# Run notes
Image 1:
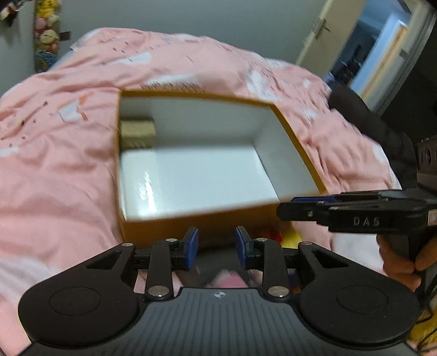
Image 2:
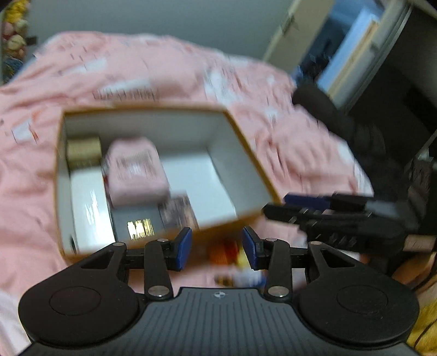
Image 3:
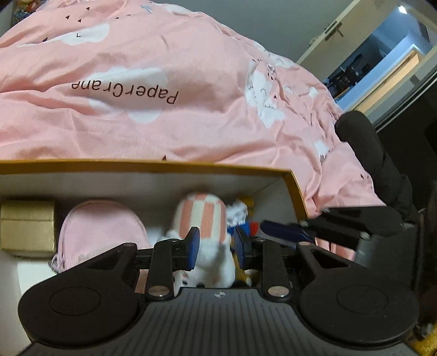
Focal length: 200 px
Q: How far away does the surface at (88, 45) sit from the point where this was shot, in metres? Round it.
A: 0.18
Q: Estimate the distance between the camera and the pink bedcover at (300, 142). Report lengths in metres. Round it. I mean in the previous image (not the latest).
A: 0.43
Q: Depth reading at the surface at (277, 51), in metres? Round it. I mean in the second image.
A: 1.53
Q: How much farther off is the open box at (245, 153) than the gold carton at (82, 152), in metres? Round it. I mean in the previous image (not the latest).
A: 0.11
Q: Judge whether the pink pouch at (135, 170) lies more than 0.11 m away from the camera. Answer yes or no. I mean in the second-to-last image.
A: yes
